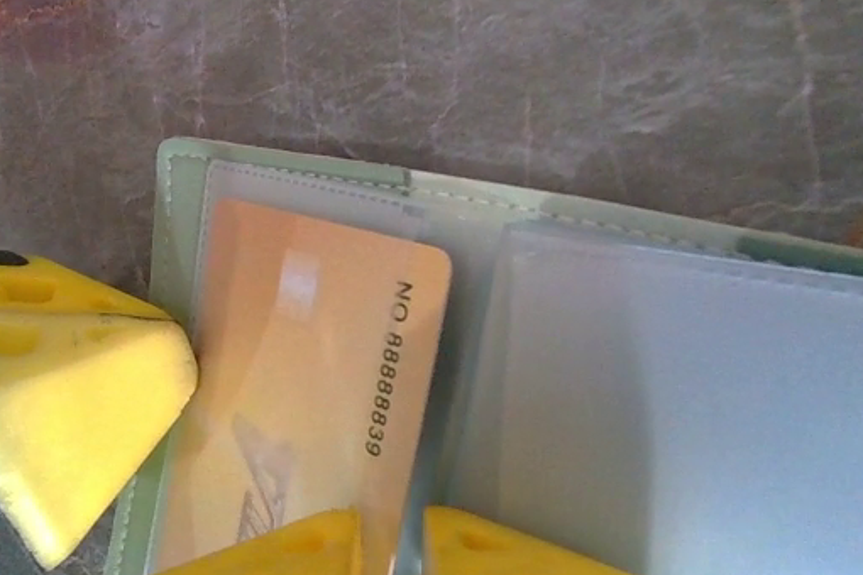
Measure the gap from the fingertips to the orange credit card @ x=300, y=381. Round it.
about 0.03 m
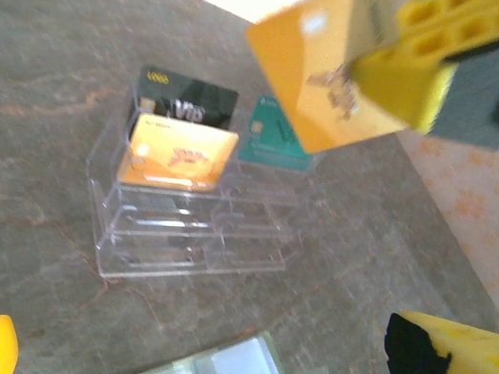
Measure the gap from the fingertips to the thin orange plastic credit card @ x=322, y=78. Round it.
about 0.13 m
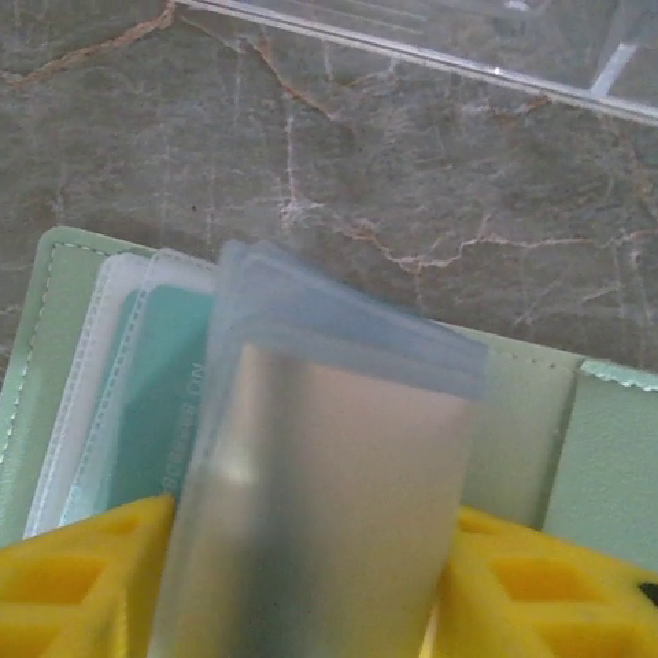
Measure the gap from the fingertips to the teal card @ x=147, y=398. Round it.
about 0.04 m
